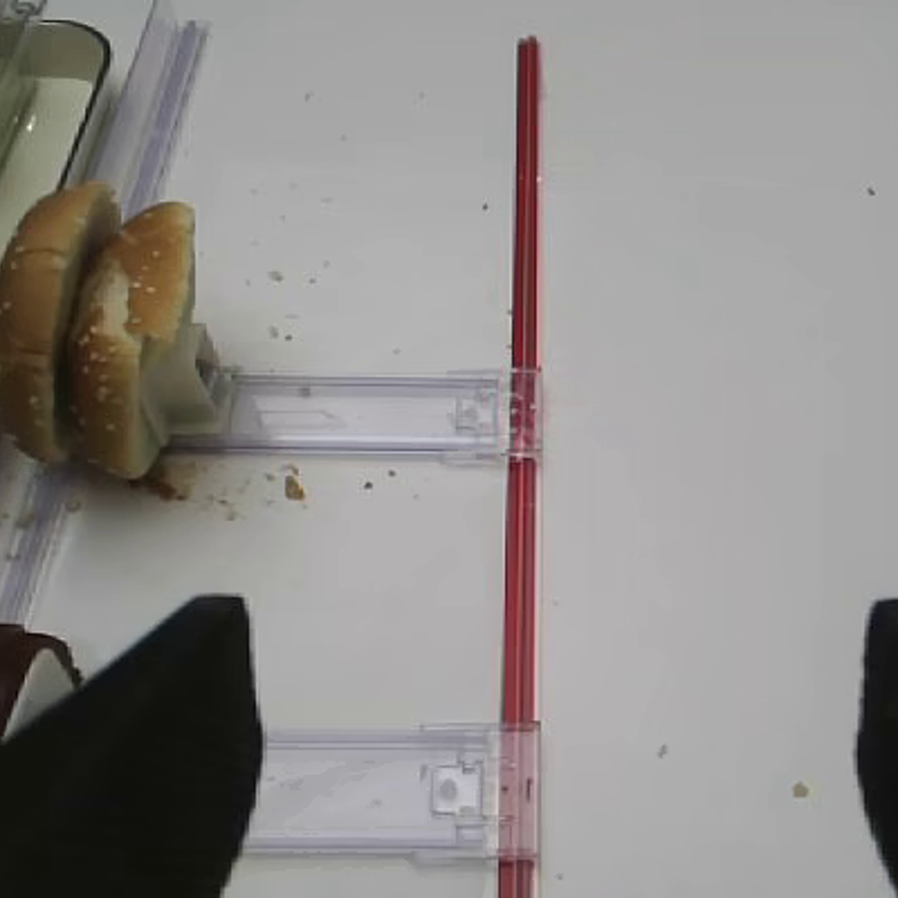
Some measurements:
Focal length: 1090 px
Tell me which way, left or right, the TCP should go for the red strip. left
How deep is the red strip relative to the fingertips, in the gripper's pointing direction? 14.1 cm
